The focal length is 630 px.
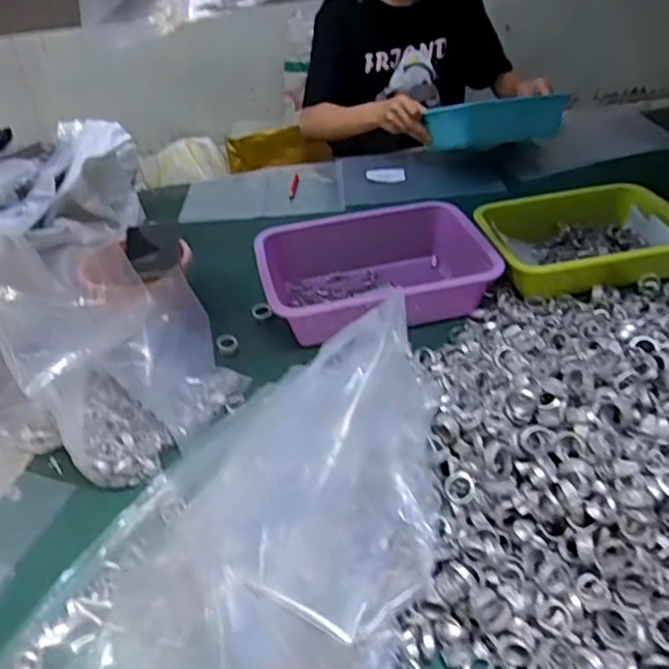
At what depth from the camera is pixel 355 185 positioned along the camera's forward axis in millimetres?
1257

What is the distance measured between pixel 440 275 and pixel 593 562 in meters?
0.535

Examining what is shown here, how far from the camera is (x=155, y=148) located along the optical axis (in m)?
2.226

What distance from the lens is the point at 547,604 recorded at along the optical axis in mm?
474

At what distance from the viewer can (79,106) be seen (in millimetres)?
2065

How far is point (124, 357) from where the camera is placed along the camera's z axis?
2.172 feet

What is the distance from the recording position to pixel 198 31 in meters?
2.002

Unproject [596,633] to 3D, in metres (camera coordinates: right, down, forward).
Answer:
(0.196, 0.223, 0.473)

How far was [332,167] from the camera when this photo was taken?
1.266 metres

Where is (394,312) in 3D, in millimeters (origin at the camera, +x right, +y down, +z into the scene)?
(44, -16, 463)

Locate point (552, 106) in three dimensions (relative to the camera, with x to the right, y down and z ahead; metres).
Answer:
(0.405, -0.424, 1.167)

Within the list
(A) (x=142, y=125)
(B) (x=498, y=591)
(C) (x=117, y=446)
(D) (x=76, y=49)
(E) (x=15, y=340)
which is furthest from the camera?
(A) (x=142, y=125)

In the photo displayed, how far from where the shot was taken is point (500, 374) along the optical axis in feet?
2.054

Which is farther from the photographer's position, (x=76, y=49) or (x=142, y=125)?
(x=142, y=125)

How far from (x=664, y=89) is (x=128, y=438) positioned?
8.355 ft

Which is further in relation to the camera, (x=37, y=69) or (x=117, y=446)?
(x=37, y=69)

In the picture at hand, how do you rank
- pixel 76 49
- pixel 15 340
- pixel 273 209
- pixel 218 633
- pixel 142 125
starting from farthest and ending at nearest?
pixel 142 125, pixel 76 49, pixel 273 209, pixel 15 340, pixel 218 633

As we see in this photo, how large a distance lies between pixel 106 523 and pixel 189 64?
1817 millimetres

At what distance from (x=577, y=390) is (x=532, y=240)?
464 mm

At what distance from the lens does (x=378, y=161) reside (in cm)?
125.6

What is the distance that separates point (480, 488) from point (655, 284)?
1.631 ft

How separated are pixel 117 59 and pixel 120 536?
1852 millimetres
